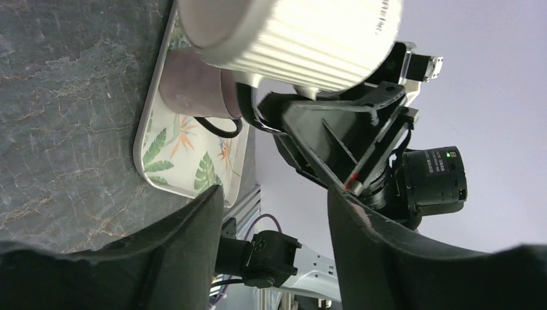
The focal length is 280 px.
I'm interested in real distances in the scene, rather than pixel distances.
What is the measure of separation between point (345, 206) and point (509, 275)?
7.3 centimetres

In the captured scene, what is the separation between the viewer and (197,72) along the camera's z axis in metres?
0.306

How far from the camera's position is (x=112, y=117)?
27.3cm

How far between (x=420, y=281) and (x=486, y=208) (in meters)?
0.794

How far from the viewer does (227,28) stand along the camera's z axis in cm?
12.4

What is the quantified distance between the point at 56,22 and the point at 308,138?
21.6 centimetres

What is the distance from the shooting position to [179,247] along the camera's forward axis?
0.264 feet

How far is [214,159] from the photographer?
19.15 inches

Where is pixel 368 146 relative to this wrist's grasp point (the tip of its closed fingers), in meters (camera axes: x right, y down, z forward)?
(0.071, -0.025, 0.064)

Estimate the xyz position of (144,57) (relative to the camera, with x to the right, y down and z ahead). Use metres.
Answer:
(-0.150, -0.111, 0.311)

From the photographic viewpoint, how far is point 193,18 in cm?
14.2

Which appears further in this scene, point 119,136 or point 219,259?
point 219,259

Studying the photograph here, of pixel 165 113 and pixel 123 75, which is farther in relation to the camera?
pixel 165 113

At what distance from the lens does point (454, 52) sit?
2.048ft

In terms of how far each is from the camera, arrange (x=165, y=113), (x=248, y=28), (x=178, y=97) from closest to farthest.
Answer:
1. (x=248, y=28)
2. (x=178, y=97)
3. (x=165, y=113)

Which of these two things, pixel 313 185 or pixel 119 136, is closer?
pixel 119 136

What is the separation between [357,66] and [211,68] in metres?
0.190

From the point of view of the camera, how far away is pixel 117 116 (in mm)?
278

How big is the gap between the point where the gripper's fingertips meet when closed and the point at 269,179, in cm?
63.5

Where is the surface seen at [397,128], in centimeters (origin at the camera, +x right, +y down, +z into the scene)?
(9.8, -2.2, 22.8)

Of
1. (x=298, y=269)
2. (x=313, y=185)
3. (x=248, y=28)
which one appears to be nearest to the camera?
(x=248, y=28)

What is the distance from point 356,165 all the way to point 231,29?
13.3 cm

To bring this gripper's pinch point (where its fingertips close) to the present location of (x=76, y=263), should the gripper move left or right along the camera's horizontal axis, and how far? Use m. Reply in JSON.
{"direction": "left", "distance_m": 0.028}

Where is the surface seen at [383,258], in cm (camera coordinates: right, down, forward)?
(2.6, 2.5, 6.9)

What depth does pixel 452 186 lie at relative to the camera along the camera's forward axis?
25.6 cm

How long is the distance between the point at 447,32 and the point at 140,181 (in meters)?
0.689

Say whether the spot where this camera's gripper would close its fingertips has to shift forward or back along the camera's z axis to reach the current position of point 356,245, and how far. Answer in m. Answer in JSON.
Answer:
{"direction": "back", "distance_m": 0.057}
